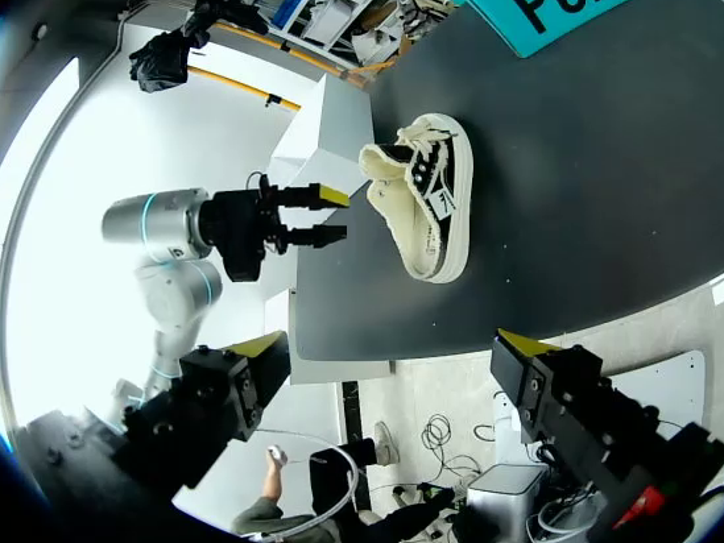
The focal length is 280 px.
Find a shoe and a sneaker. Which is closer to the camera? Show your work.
Shoe: at (385, 448), depth ≈ 122.7 cm
Sneaker: at (421, 174), depth ≈ 33.5 cm
Compare the depths: 33.5 < 122.7
Closer to the camera: sneaker
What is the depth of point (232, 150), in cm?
153.1
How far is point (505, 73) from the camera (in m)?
0.351
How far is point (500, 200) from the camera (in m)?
0.329
